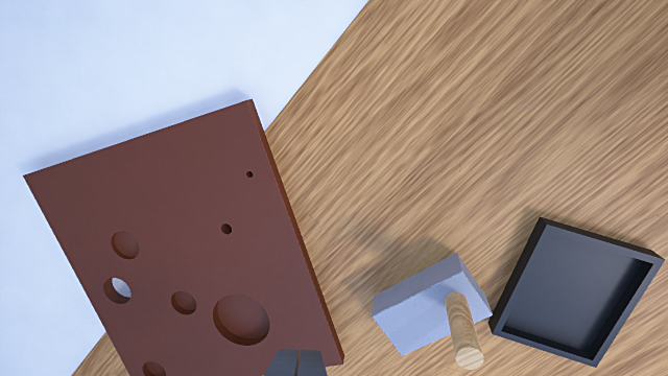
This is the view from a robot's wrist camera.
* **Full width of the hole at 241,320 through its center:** 45 mm
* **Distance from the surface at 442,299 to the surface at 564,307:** 82 mm
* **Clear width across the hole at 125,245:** 23 mm
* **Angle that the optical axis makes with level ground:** 70 deg
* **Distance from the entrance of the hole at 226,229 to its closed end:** 8 mm
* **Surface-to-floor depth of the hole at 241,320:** 8 mm
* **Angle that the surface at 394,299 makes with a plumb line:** 1 deg
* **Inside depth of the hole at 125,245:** 4 mm
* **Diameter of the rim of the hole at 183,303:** 21 mm
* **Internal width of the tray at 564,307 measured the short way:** 59 mm
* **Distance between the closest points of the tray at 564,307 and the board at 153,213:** 107 mm
